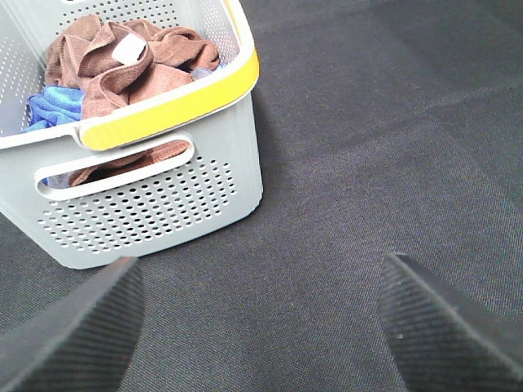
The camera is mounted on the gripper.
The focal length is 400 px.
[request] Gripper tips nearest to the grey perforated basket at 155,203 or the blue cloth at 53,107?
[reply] The grey perforated basket.
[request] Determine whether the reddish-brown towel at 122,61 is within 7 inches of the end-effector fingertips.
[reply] No.
